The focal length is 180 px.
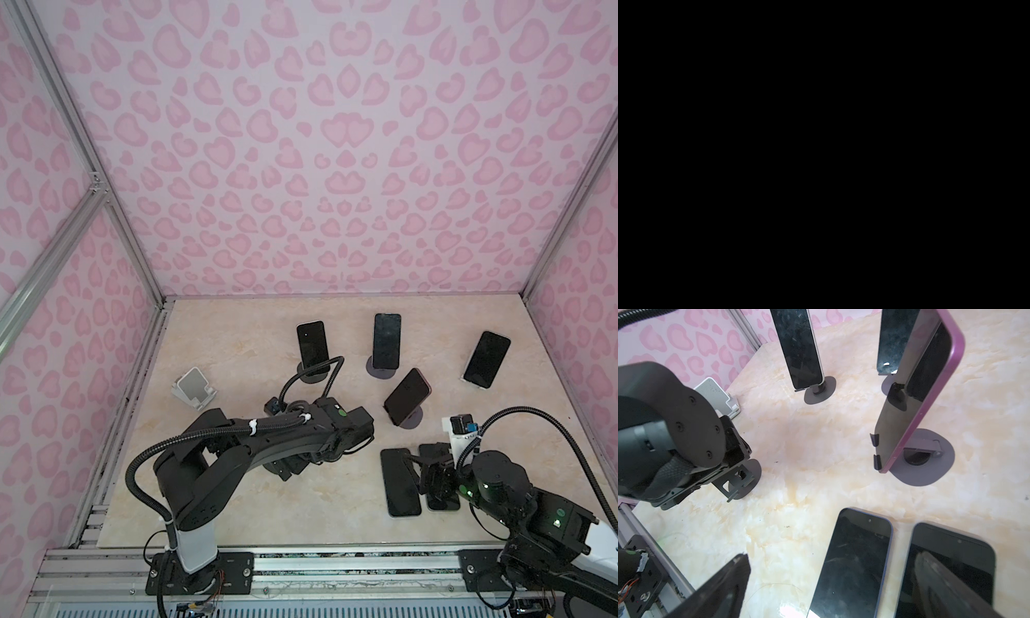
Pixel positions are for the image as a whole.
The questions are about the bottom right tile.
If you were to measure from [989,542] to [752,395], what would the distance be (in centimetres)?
60.9

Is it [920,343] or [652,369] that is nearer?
[652,369]

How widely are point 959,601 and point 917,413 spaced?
4.39 inches

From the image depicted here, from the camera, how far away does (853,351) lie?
0.436 meters

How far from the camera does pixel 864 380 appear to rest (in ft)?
1.195

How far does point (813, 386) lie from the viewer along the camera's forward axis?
353mm

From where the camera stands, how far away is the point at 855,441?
0.297m

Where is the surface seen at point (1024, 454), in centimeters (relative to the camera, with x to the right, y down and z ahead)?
(22.6, -0.9, 18.7)

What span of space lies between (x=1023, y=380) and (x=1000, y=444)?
10.4 cm

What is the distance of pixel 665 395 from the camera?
11.1cm

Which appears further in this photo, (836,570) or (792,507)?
(792,507)

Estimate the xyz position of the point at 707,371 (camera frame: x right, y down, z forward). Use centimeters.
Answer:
(-44.5, -33.2, 68.8)

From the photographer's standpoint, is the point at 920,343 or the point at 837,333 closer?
the point at 920,343

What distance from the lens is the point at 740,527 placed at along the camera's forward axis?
31.4cm

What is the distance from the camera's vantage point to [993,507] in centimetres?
17.7

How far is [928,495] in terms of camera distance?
21.0 cm

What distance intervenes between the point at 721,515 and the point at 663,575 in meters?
0.129
